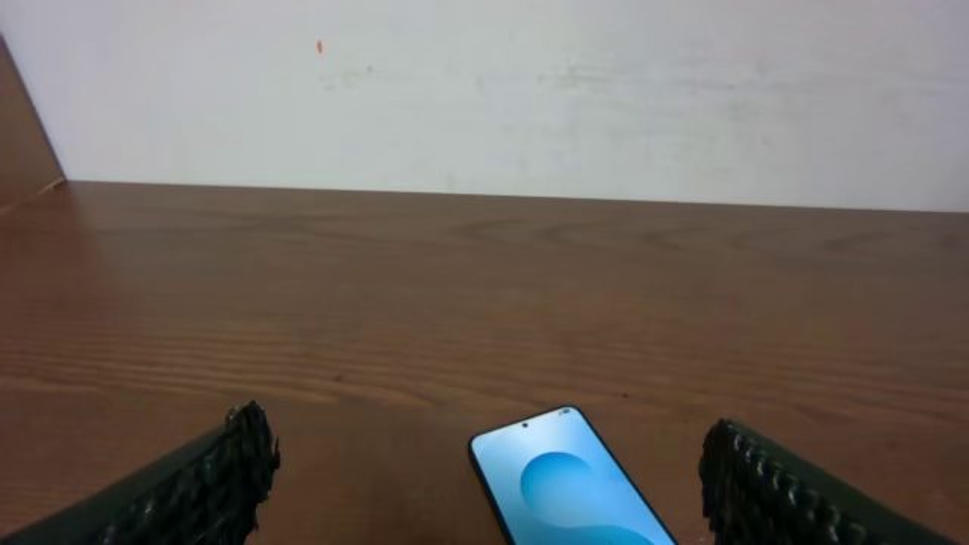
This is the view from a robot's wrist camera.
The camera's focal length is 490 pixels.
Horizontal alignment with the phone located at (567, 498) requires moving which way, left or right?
Pretty sure it's right.
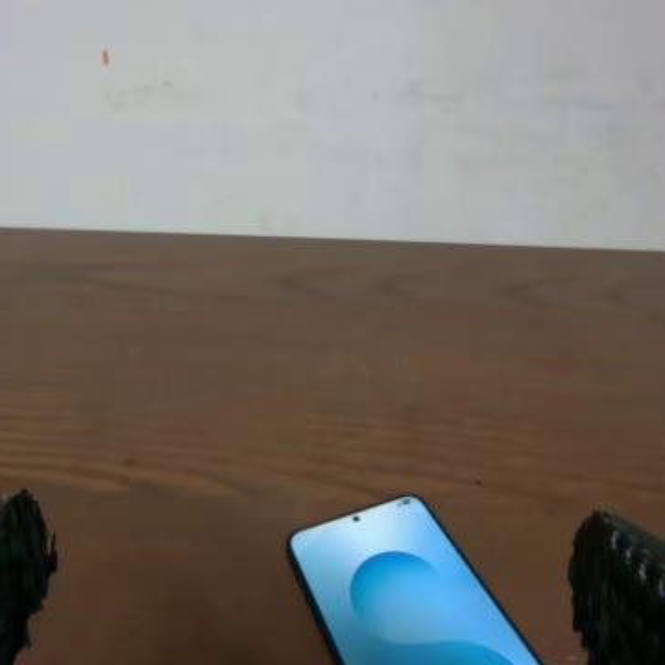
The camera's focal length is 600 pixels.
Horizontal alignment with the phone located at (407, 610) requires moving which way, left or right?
Pretty sure it's right.
